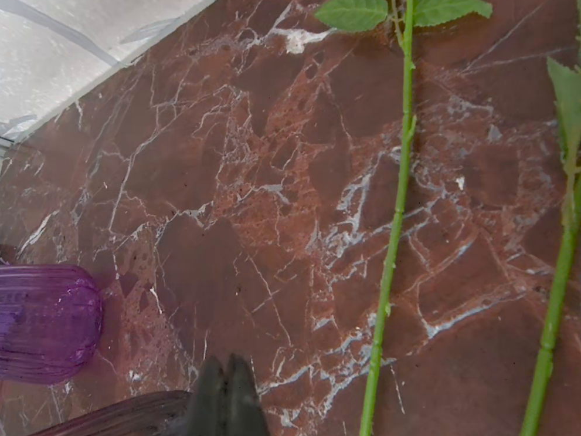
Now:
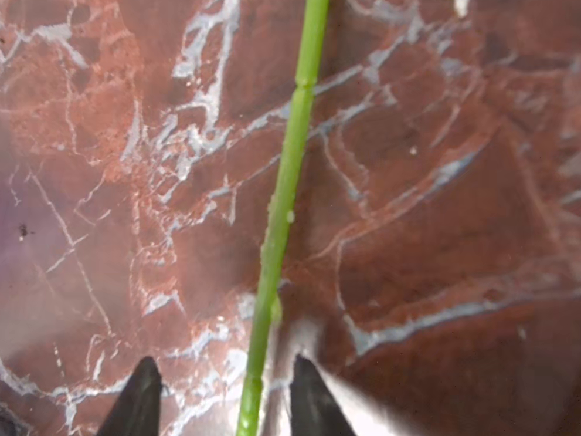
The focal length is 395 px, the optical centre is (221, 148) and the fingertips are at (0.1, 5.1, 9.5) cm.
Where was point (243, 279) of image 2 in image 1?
[370, 305]
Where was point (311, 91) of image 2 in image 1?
[402, 215]
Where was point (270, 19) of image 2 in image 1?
[383, 187]
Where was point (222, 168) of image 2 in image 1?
[360, 251]
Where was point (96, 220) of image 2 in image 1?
[287, 280]
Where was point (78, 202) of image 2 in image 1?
[277, 271]
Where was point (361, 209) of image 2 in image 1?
[426, 267]
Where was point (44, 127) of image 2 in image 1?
[260, 232]
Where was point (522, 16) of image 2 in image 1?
[483, 190]
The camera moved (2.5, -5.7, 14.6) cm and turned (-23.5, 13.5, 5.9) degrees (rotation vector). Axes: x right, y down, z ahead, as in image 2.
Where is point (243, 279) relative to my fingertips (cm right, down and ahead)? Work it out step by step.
Same point in image 1: (370, 305)
Lens distortion: small
With the camera's turn undone = (370, 305) rotated by (23.5, -13.5, -5.9) degrees = (269, 122)
Disparity in y = 122 - 279 = -157 px
Pixels from centre = 122 - 148 = -26 px
Depth = (focal length * move down - pixels from centre * move ahead) / disparity = (395 * (-5.7) - (-26) * 14.6) / (-157) = (-2251.5 - (-379.6)) / (-157) = -1871.9 / (-157) = 11.9 cm
Right of the camera ≈ 0.7 cm
Down from the camera ≈ 3.7 cm
Offset = (right, down, depth) - fingertips = (0.7, 3.7, 11.9) - (0.1, 5.1, 9.5) = (0.6, -1.4, 2.4) cm
Between the fingers? no
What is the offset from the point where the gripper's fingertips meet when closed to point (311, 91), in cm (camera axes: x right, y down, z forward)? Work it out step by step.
Same point in image 1: (402, 215)
Lens distortion: small, but non-square pixels can throw off triangulation
Depth ≈ 9.7 cm
Right of the camera = (x - centre x) * depth / focal length = (311 - 221) * 9.7 / 395 = 2.2 cm
Down from the camera = (y - centre y) * depth / focal length = (91 - 148) * 9.7 / 395 = -1.4 cm
Offset = (right, down, depth) - fingertips = (2.2, -1.4, 9.7) - (0.1, 5.1, 9.5) = (2.1, -6.5, 0.2) cm
Between the fingers? no
